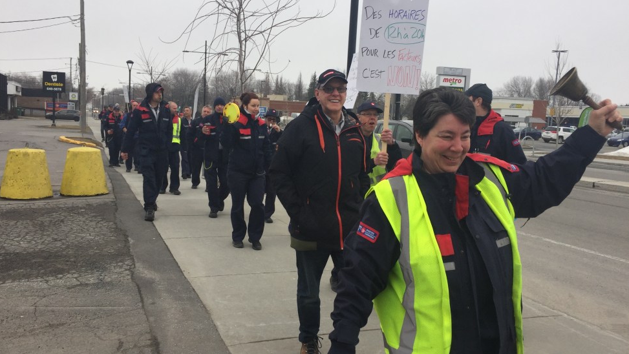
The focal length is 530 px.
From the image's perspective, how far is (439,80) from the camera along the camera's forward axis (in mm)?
24876

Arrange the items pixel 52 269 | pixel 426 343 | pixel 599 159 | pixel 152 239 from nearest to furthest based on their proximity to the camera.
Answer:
1. pixel 426 343
2. pixel 52 269
3. pixel 152 239
4. pixel 599 159

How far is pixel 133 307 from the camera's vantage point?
438 cm

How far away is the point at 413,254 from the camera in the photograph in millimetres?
1834

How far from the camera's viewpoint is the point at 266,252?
6385 millimetres

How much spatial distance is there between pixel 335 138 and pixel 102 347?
217 centimetres

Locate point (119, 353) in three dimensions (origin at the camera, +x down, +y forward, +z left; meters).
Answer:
(1.20, 3.58, 1.32)

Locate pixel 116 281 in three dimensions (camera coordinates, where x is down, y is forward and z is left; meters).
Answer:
(0.99, 4.98, 1.87)

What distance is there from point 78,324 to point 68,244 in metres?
2.47

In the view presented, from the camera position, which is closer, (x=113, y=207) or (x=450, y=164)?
(x=450, y=164)

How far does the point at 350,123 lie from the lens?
3.88m

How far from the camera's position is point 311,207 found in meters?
3.65

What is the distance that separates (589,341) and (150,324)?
3.44 m

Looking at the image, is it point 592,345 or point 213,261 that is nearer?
point 592,345

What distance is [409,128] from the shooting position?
45.5ft

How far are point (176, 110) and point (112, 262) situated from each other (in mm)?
6552

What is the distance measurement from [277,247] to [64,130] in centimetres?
3605

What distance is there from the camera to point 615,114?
6.81ft

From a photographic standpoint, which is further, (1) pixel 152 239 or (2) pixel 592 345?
(1) pixel 152 239

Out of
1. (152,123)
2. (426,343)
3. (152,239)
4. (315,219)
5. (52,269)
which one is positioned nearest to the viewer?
(426,343)

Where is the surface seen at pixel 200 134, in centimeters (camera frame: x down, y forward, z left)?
(-84, 1045, 225)

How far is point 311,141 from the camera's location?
3690 millimetres

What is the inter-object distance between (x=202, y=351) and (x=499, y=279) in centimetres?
246
